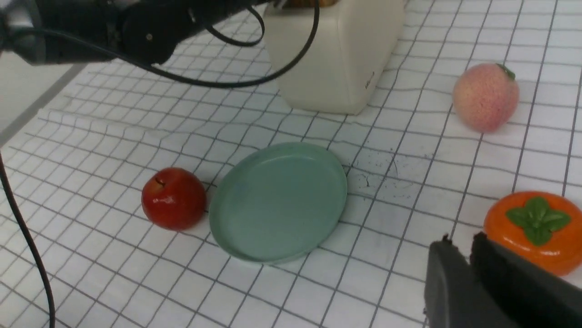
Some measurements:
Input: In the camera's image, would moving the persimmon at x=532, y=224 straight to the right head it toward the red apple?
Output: No
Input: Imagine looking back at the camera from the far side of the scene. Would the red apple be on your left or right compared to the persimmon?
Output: Right
